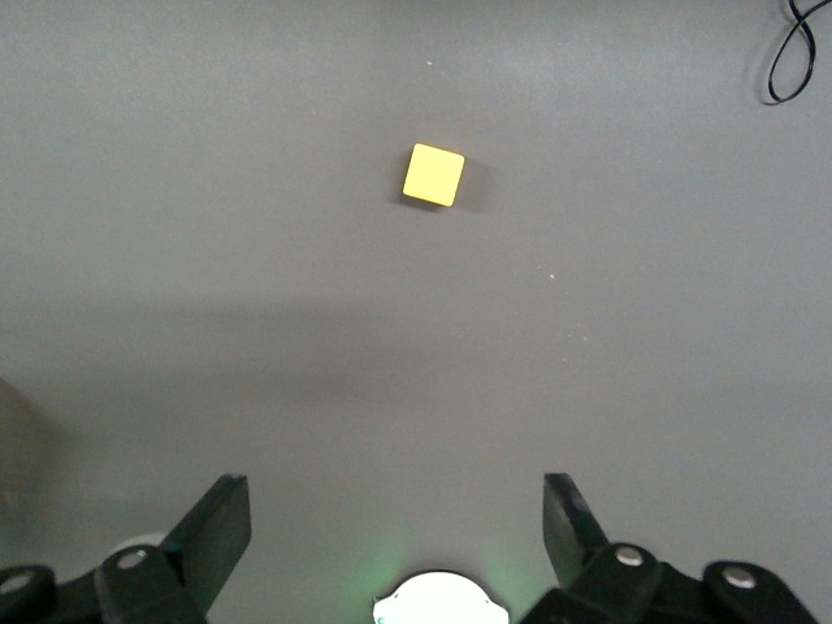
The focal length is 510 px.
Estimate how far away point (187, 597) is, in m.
0.087
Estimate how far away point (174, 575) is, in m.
0.103
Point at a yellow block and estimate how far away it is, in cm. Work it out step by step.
Pixel: (434, 169)
Opposite edges: (426, 201), (440, 149)
Size in pixels = sqrt((440 - 426)^2 + (201 - 149)^2) = 54 px
Real size: about 5.0 cm
Depth = focal length * real size / size in pixels = 510 * 5.0 / 54 = 47.2 cm
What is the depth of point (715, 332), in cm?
56.8
